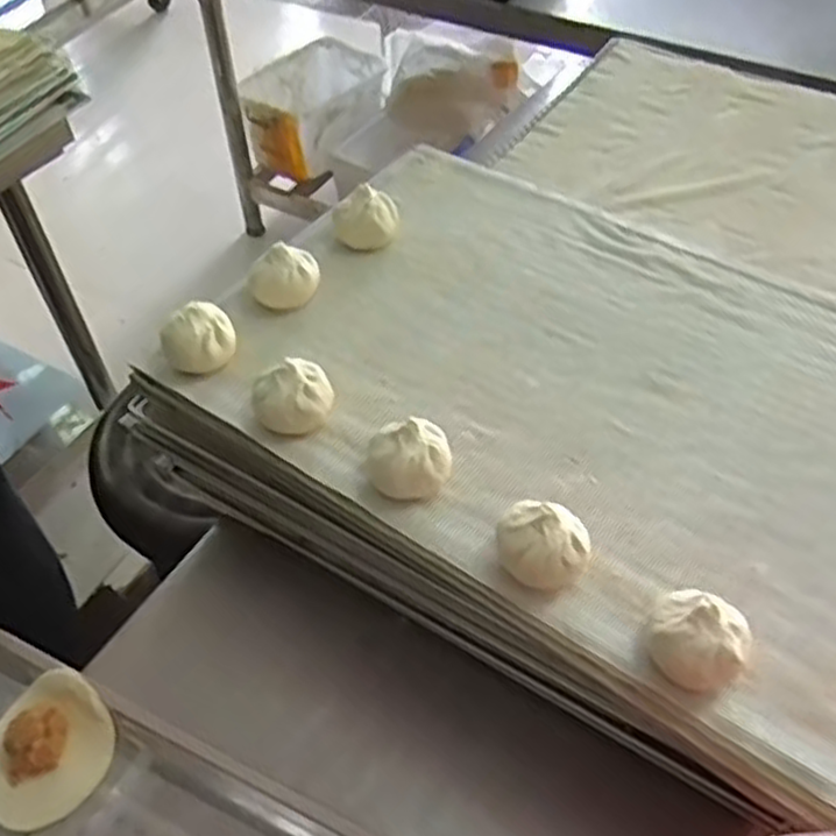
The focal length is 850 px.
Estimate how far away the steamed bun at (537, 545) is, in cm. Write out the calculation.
Edges: (496, 545), (591, 545)
Real size ~ 5.8 cm
Apparent size = 591 - 496 = 95 px
Depth = focal length * real size / apparent size = 850 * 5.8 / 95 = 51.9 cm
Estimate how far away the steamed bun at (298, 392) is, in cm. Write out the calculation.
Edges: (251, 396), (334, 396)
Real size ~ 5.9 cm
Apparent size = 334 - 251 = 83 px
Depth = focal length * real size / apparent size = 850 * 5.9 / 83 = 60.4 cm
